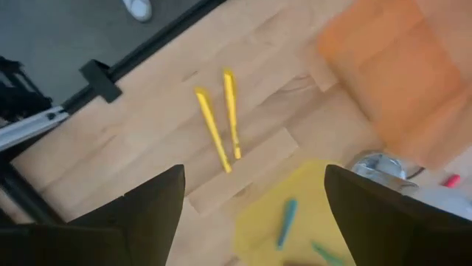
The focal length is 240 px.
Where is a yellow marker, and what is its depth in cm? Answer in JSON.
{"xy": [200, 91], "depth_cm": 35.4}
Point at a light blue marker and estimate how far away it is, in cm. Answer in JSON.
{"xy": [292, 203], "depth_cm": 38.4}
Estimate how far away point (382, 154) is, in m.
0.384
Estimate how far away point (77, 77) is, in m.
0.341
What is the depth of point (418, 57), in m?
0.381
